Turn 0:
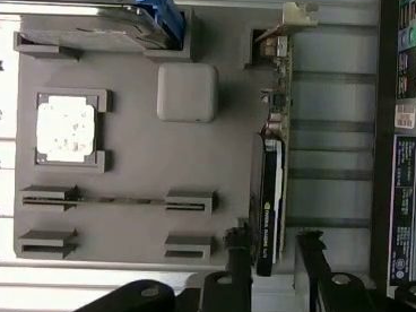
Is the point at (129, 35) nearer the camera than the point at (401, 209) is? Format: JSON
{"estimate": true}
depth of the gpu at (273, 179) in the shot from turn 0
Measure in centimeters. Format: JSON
{"estimate_cm": 28.3}
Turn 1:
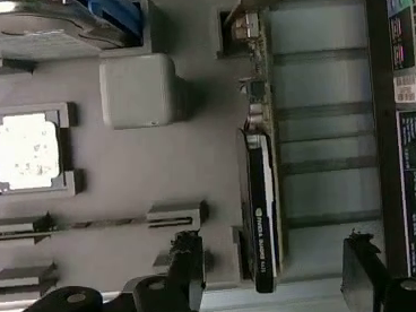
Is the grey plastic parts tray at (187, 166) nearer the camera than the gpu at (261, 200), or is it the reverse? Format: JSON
{"estimate": "gpu"}
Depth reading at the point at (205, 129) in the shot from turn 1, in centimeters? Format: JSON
{"estimate_cm": 31.9}
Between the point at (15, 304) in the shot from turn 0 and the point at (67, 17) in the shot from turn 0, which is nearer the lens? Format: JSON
{"estimate": "point at (67, 17) in the shot from turn 0"}
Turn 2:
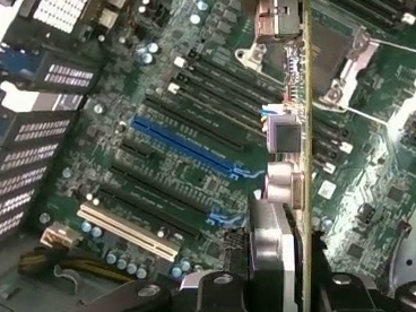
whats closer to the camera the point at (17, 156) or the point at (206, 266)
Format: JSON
{"estimate": "point at (17, 156)"}
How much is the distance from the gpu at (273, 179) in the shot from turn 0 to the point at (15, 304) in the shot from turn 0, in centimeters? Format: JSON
{"estimate_cm": 25.3}
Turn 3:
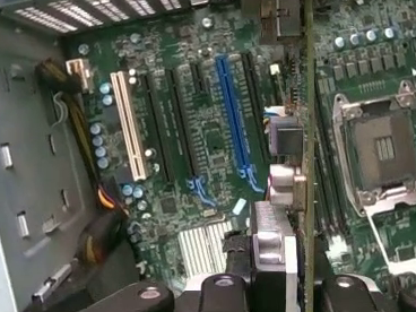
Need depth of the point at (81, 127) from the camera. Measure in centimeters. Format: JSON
{"estimate_cm": 35.2}
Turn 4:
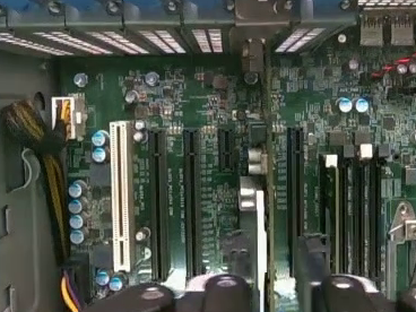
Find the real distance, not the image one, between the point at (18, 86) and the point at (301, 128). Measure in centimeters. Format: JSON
{"estimate_cm": 15.3}
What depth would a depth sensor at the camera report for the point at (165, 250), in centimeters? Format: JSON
{"estimate_cm": 27.7}
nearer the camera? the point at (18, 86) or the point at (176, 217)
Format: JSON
{"estimate": "point at (18, 86)"}
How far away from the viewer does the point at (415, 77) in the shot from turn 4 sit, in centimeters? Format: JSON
{"estimate_cm": 25.7}
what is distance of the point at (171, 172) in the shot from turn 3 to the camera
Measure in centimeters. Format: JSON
{"estimate_cm": 36.0}
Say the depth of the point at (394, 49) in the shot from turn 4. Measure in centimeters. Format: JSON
{"estimate_cm": 25.4}
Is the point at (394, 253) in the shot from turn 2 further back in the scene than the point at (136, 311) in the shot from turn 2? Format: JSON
{"estimate": true}
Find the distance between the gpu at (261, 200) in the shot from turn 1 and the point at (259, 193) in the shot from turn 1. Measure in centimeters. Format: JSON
{"estimate_cm": 0.4}
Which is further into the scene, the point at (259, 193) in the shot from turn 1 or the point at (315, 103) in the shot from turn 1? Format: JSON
{"estimate": "point at (315, 103) in the shot from turn 1"}
